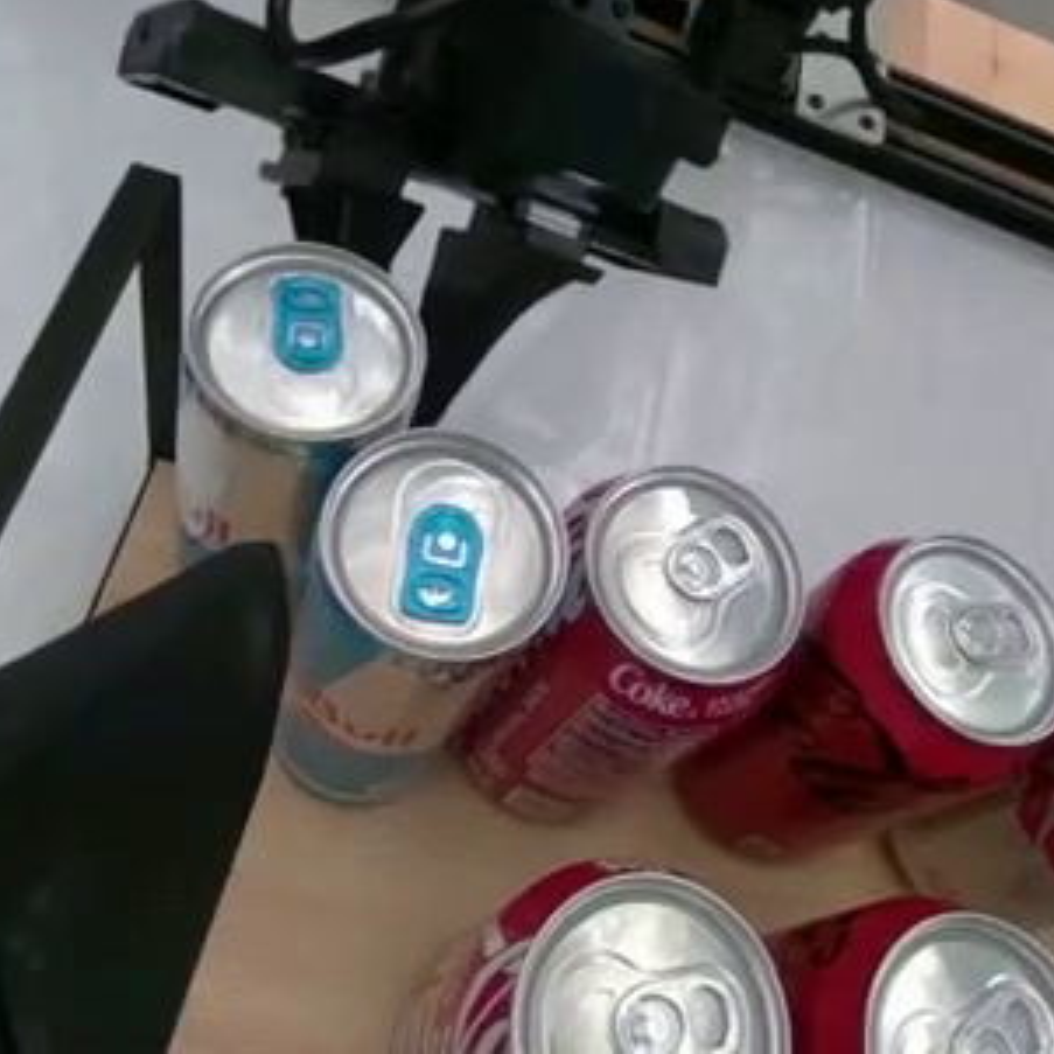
**Question:** Which way must the red Coca-Cola can seen at (915, 709) move to reach the slim blue-and-silver can seen at (302, 355), left or right?
**Answer:** left

**Question:** The blue-tabbed can seen at (442, 562): which way does the red Coca-Cola can seen at (915, 709) have to move to get there, right or left?
**Answer:** left

**Question:** Is the slim blue-and-silver can seen at (302, 355) too wide for the fingers, given they open to 72mm? (Y/N)
**Answer:** N

**Question:** Which vertical direction in the image is the slim blue-and-silver can seen at (302, 355) from the red Coca-Cola can seen at (915, 709)? Answer up or down.
**Answer:** up

**Question:** Vertically in the image, from the blue-tabbed can seen at (442, 562) to the slim blue-and-silver can seen at (302, 355): up or down?
**Answer:** up

